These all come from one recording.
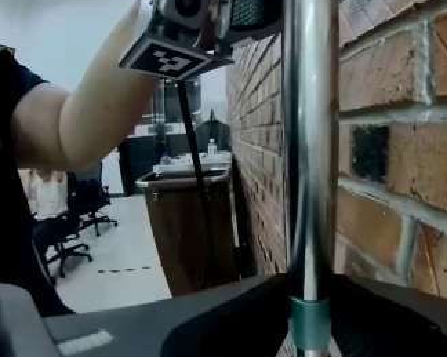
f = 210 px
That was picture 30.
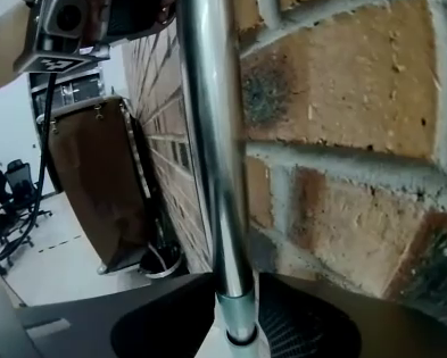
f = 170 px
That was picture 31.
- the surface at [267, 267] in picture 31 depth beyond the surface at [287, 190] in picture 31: 0.04 m
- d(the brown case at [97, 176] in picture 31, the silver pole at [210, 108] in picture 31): 0.88 m
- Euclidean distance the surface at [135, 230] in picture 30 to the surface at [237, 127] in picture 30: 2.42 m
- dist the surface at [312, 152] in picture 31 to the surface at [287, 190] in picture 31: 0.03 m
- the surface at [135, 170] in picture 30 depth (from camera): 4.98 m
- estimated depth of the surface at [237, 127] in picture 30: 1.34 m
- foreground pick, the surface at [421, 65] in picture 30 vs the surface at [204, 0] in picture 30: The surface at [421, 65] in picture 30
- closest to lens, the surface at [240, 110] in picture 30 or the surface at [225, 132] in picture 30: The surface at [240, 110] in picture 30
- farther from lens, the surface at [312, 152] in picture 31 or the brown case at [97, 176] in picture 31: The brown case at [97, 176] in picture 31
